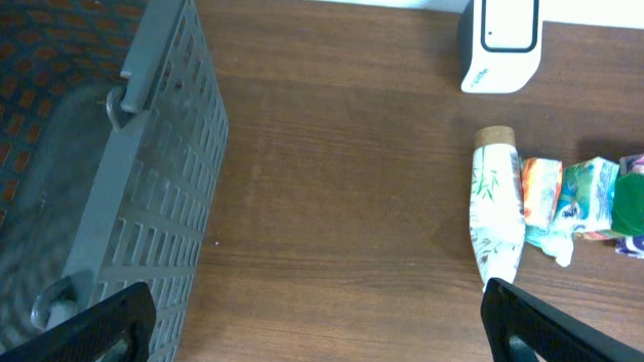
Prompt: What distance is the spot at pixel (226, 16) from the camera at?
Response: Looks like 0.517 meters.

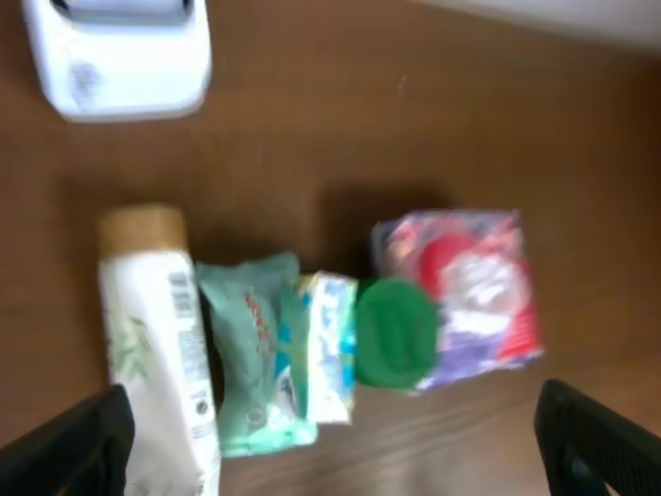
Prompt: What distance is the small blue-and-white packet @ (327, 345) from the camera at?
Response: Looks like 0.230 meters.

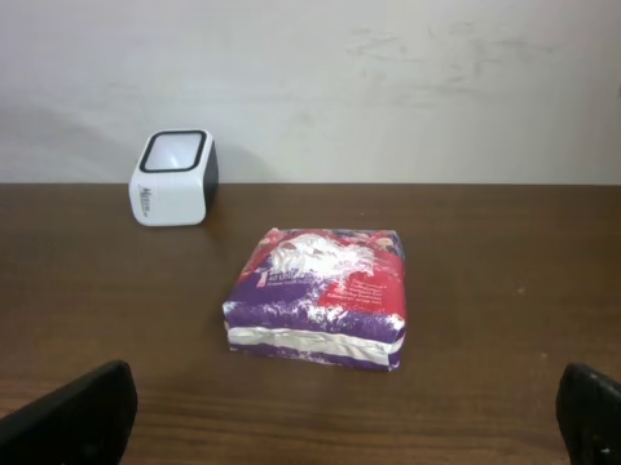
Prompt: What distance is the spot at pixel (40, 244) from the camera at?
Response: Looks like 0.518 meters.

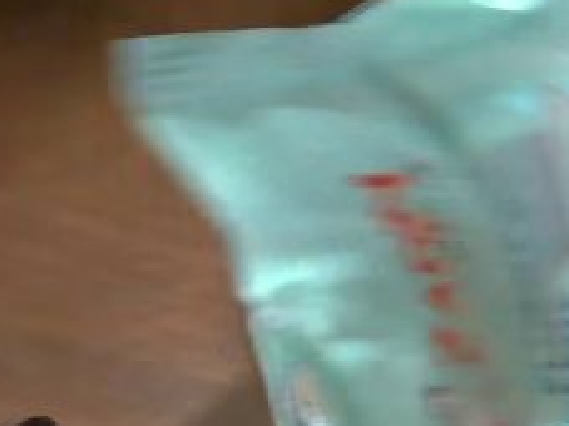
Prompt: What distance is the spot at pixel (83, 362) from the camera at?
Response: Looks like 0.135 meters.

